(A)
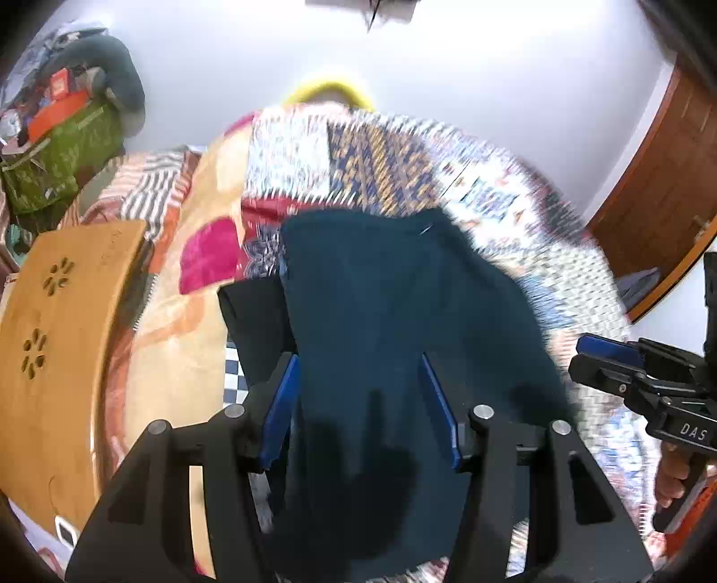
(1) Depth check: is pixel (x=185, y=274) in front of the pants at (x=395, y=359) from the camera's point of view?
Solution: No
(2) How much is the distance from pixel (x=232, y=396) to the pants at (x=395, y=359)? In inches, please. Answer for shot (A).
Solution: 6.5
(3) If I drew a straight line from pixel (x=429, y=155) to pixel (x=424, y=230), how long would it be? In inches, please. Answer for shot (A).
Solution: 11.4
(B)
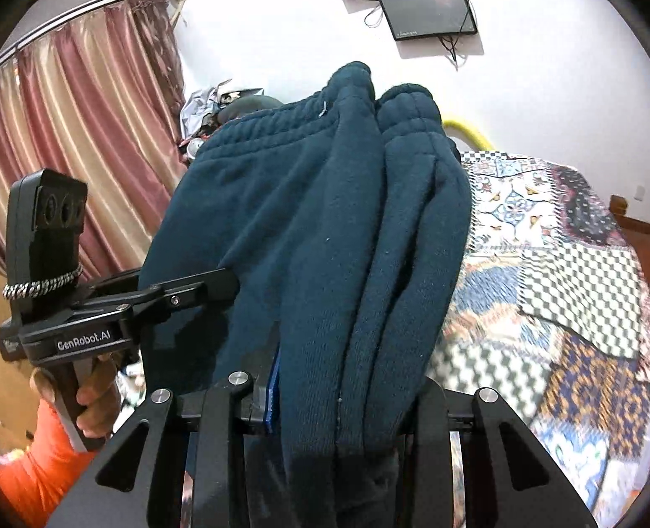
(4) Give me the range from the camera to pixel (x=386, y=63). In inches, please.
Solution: 39.0
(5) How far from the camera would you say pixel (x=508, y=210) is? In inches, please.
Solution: 17.3
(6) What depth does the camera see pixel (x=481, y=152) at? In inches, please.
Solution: 21.4
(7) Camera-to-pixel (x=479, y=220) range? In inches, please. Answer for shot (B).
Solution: 18.9
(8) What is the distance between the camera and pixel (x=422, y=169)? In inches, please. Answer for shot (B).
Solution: 3.6
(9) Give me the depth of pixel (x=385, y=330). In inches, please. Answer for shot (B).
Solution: 3.0
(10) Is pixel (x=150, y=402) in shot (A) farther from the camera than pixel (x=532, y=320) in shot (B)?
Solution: No
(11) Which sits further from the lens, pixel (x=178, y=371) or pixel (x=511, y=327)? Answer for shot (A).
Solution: pixel (x=178, y=371)
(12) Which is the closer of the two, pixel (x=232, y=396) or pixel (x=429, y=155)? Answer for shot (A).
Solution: pixel (x=232, y=396)
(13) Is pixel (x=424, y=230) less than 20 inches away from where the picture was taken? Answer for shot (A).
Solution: Yes
